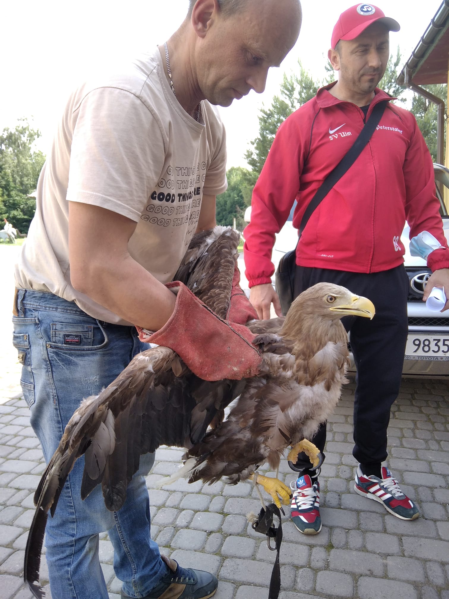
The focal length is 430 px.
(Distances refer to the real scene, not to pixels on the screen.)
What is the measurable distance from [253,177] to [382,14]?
35.6 meters

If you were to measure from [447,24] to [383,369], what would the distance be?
29.8ft

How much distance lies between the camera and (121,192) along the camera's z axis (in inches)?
55.8

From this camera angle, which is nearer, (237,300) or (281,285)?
(237,300)

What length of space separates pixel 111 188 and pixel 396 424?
4.36 meters

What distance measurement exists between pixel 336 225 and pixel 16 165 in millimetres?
59667

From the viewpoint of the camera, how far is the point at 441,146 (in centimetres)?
1409

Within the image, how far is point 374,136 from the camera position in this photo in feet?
9.46

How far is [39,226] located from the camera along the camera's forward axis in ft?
6.18

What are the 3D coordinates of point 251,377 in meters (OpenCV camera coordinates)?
(0.15, 0.42, 2.30)

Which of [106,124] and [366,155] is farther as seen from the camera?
[366,155]

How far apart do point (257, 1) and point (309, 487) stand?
3167 mm

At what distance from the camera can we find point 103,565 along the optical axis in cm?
294

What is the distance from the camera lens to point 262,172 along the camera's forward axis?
3168 millimetres

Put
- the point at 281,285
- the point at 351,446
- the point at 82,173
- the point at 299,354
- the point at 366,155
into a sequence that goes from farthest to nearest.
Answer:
the point at 351,446
the point at 281,285
the point at 366,155
the point at 299,354
the point at 82,173

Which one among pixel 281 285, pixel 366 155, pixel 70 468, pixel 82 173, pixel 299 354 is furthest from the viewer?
pixel 281 285

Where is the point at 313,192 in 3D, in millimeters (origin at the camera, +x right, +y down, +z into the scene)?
(632, -764, 3037)

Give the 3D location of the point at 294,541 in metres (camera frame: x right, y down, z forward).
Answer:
(0.50, 1.73, 3.05)

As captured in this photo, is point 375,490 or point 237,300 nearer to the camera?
point 237,300

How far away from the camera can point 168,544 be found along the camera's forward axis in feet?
10.1

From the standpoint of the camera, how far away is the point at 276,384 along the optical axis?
2.30 metres

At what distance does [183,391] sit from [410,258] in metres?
3.39

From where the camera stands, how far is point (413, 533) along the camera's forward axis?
308 cm
